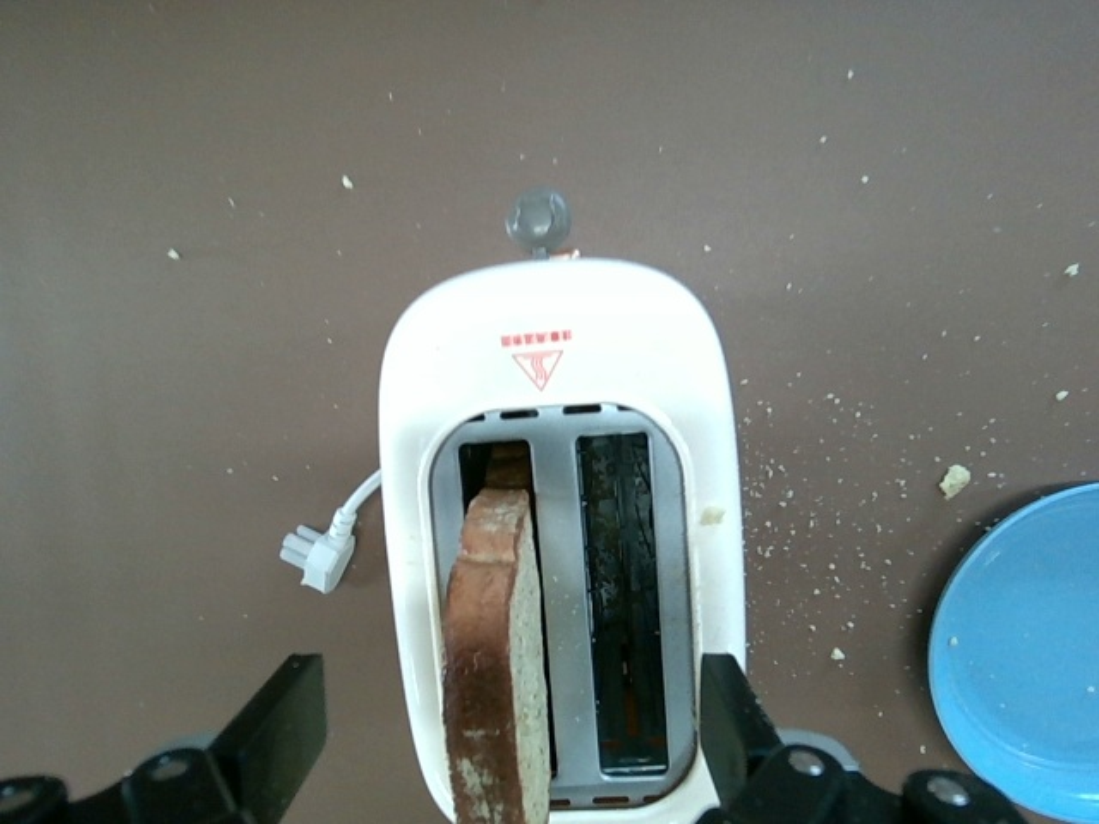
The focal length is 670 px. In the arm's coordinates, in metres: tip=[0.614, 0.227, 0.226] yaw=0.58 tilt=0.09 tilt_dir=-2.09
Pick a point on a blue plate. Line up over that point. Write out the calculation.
Blue plate: pixel (1013, 653)
Going straight down, the gripper lands at: (516, 659)
Offset right in the picture ≈ 0.257 m
Offset up in the picture ≈ -0.106 m
Picture right, in the arm's axes = (cos(yaw), sin(yaw)) = (cos(0.58), sin(0.58)) = (0.836, 0.548)
Picture up, in the arm's axes = (-sin(yaw), cos(yaw)) = (-0.548, 0.836)
Move = offset right × picture right + offset up × picture up = 0.257 × (0.836, 0.548) + (-0.106) × (-0.548, 0.836) = (0.273, 0.052) m
New position = tip + move = (0.614, 0.227) + (0.273, 0.052) = (0.887, 0.279) m
Length of the move = √(0.273² + 0.052²) = 0.278 m
Lined up before the move (within 0.02 m)? 0.278 ≥ 0.02, so no
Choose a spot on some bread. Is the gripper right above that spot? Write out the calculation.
Bread: pixel (493, 677)
Going straight down, the gripper lands at: (516, 659)
Offset right in the picture ≈ -0.006 m
Offset up in the picture ≈ -0.003 m
Picture right, in the arm's axes = (cos(yaw), sin(yaw)) = (cos(0.58), sin(0.58)) = (0.836, 0.548)
Picture up, in the arm's axes = (-sin(yaw), cos(yaw)) = (-0.548, 0.836)
Move = offset right × picture right + offset up × picture up = -0.006 × (0.836, 0.548) + (-0.003) × (-0.548, 0.836) = (-0.003, -0.006) m
New position = tip + move = (0.614, 0.227) + (-0.003, -0.006) = (0.611, 0.221) m
Length of the move = √((-0.003)² + (-0.006)²) = 0.007 m
Lined up (within 0.02 m)? 0.007 < 0.02, so yes
